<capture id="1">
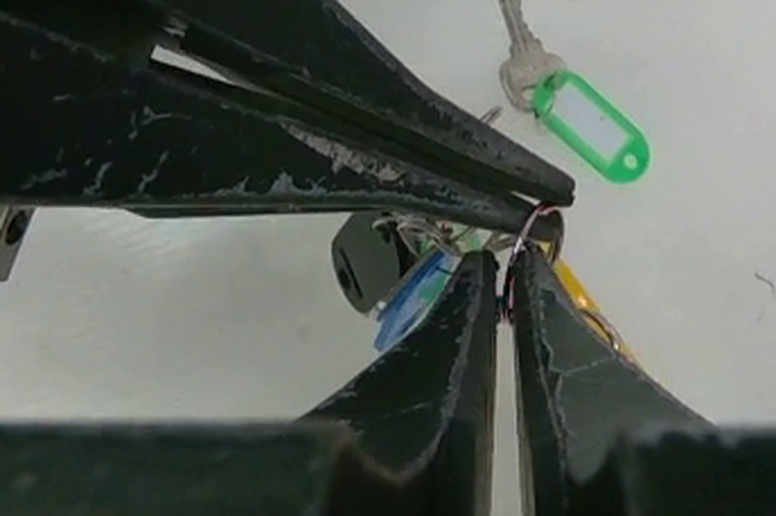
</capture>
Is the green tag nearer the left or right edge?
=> Right.
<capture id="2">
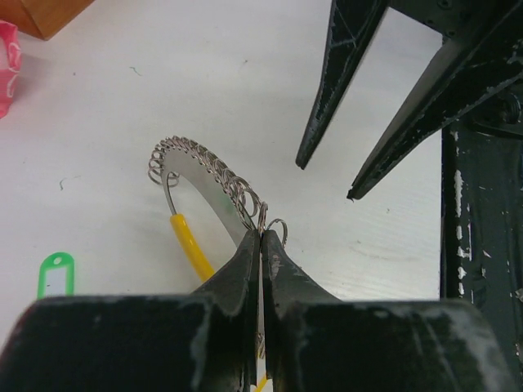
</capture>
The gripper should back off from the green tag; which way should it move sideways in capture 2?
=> Right.
